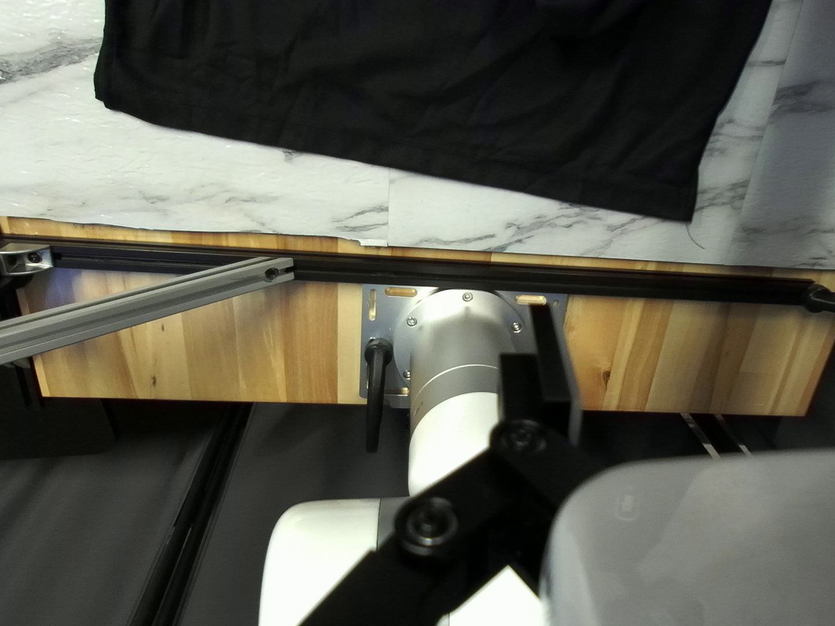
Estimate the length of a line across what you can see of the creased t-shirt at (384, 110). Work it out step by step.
Actual span: about 46.1 cm
Edges: (118, 110), (720, 110)
Span in the image = 720 - 118 = 602 px
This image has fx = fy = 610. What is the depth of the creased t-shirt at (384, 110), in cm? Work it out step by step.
Depth = focal length * actual span / span in the image = 610 * 46.1 / 602 = 46.7 cm
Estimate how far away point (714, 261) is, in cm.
55.9
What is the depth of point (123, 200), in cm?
48.7
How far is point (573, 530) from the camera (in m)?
0.07
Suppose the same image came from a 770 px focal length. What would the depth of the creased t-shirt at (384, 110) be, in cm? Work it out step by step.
Depth = focal length * actual span / span in the image = 770 * 46.1 / 602 = 59.0 cm
